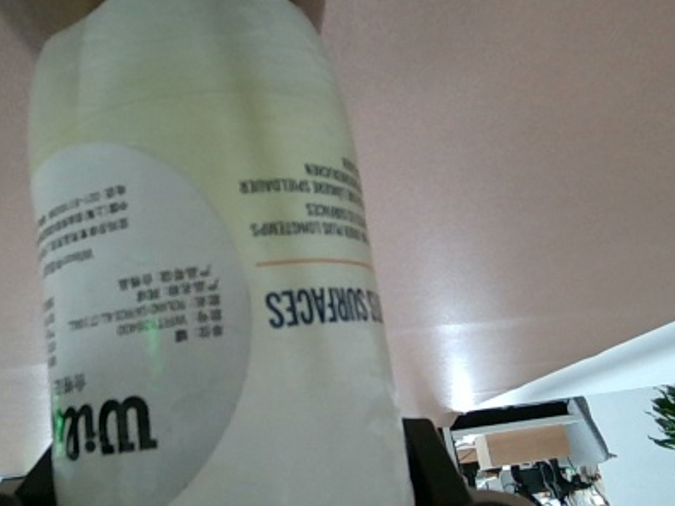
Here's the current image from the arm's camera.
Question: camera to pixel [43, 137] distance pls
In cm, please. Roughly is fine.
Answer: 13

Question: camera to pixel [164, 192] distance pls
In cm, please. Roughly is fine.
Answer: 12

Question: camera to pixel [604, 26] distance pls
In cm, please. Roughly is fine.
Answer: 18

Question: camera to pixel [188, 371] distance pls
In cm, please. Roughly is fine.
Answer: 12

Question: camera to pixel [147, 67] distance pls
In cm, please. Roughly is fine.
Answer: 13

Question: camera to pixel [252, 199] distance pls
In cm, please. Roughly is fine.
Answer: 12

